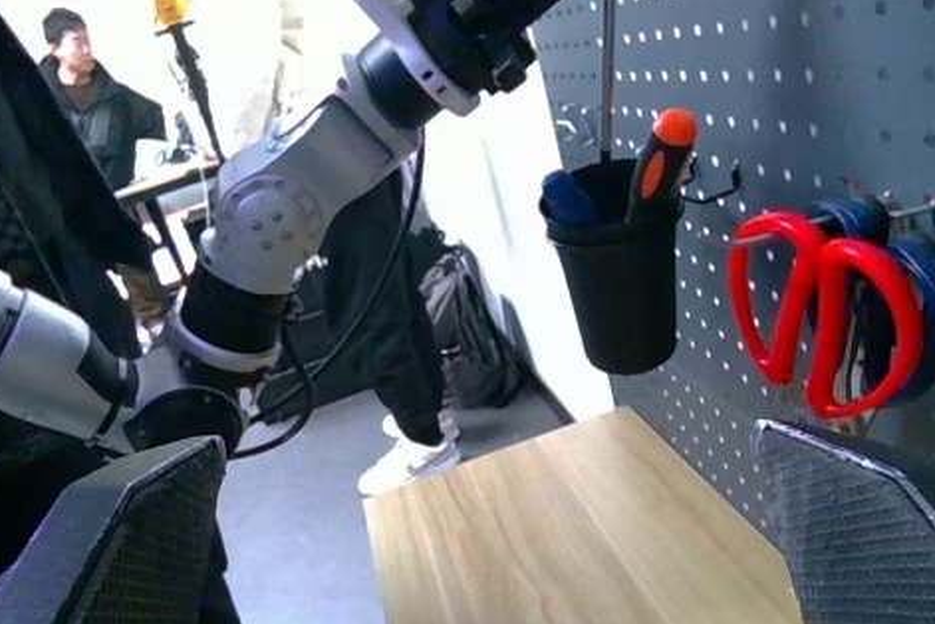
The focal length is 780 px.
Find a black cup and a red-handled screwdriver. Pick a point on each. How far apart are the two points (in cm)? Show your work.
Black cup: at (618, 265), depth ≈ 43.4 cm
Red-handled screwdriver: at (666, 152), depth ≈ 38.8 cm
Difference across the image ≈ 5.0 cm
Depth difference = 43.4 - 38.8 = 4.6 cm
Straight-line distance = √(difference across the image² + depth difference²) = √(5.0² + 4.6²) = 6.8 cm
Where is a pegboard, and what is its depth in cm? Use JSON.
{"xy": [848, 58], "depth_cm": 33.4}
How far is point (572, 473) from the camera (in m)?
0.71
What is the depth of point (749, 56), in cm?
39.8
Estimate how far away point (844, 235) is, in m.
0.32
